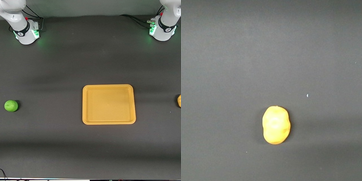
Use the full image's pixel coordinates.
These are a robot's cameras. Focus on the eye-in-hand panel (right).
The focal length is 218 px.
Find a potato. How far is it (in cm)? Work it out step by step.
Location: (277, 125)
Edges: (276, 106), (276, 144)
Size in pixels = 144 - 106 = 38 px
Real size ≈ 9.4 cm
Depth = focal length × real size / size in pixels = 218 × 9.4 / 38 = 53.9 cm
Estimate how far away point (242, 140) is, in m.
0.577
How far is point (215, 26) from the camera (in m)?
0.519
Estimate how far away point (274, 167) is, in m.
0.591
